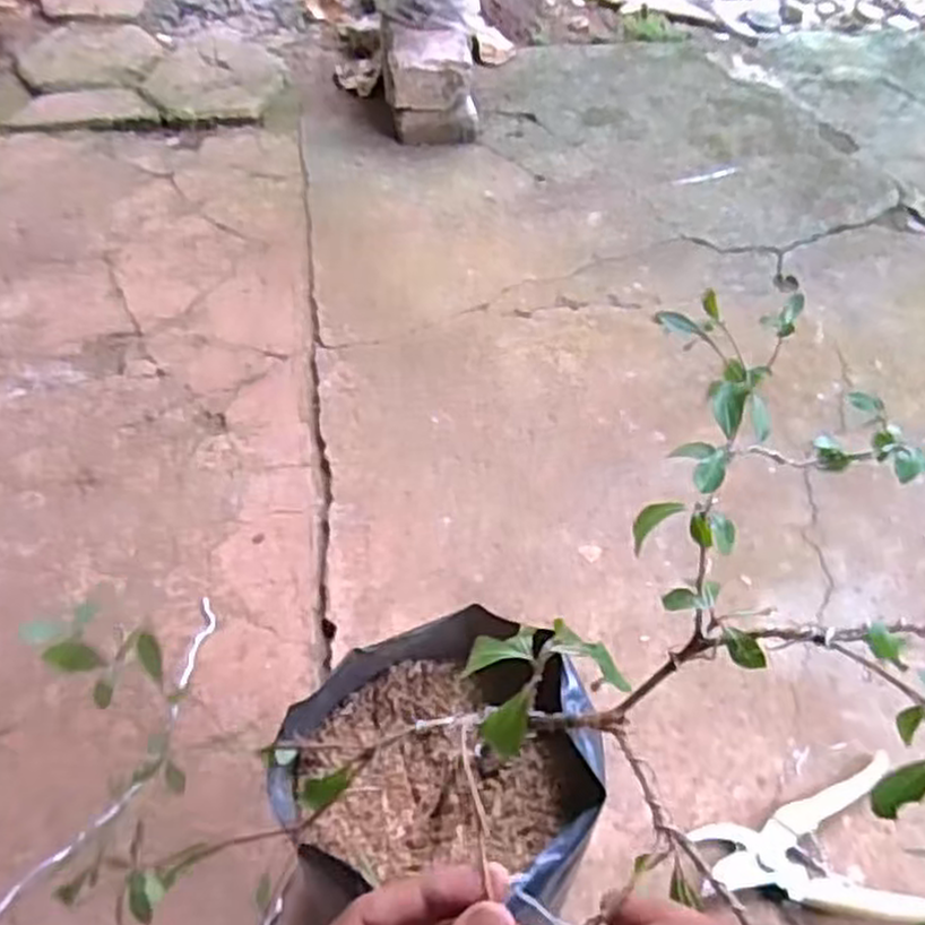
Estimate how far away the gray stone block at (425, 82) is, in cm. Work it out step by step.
Edges: (431, 29), (431, 144)
True size ≈ 15.3 cm
Apparent size = 144 - 29 = 115 px
Focal length ≈ 860 px
Distance = focal length × true size / apparent size = 860 × 15.3 / 115 = 114.4 cm
